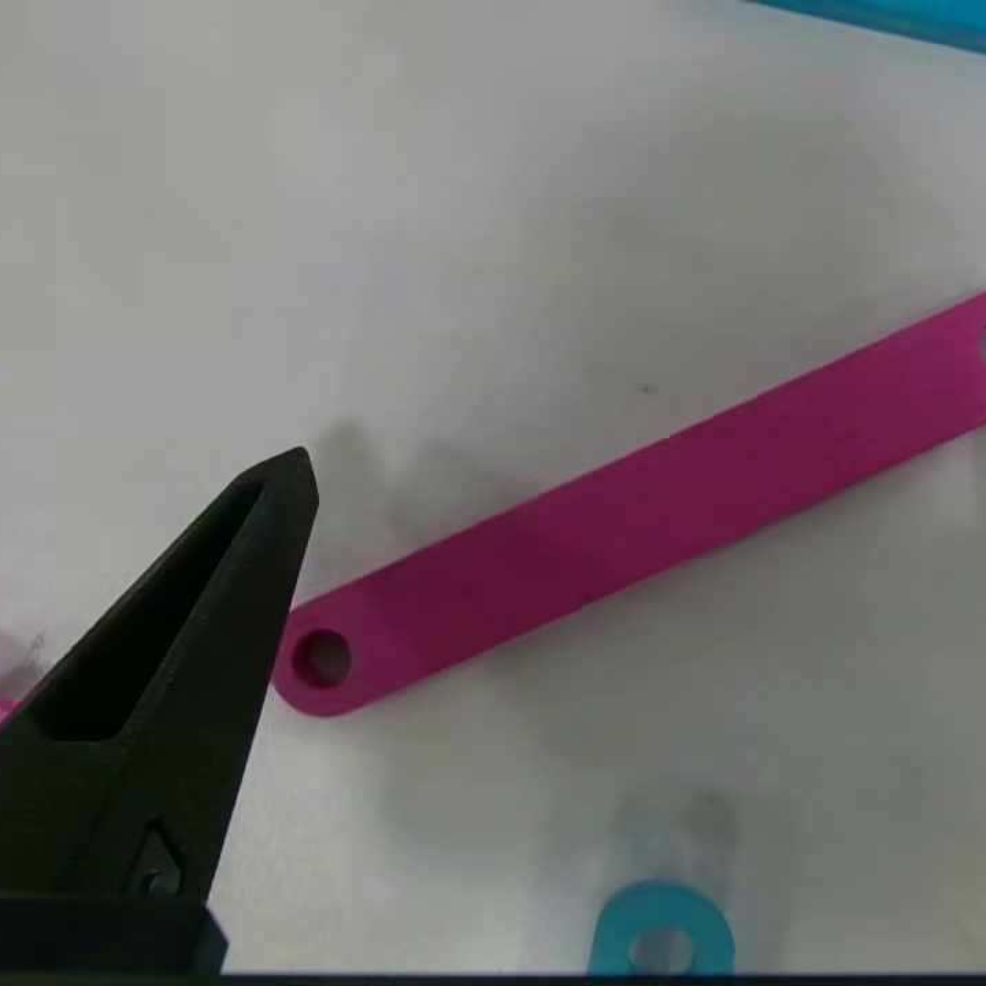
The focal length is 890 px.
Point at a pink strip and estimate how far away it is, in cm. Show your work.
Position in the image: (829, 429)
Edges: (642, 449), (692, 558)
Span in pixels = √((692 - 642)² + (558 - 449)²) = 120 px
Actual span ≈ 1.8 cm
Depth = focal length × actual span / span in pixels = 890 × 1.8 / 120 = 13.3 cm
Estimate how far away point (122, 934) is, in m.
0.062
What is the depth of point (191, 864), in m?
0.087
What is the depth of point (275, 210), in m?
0.143
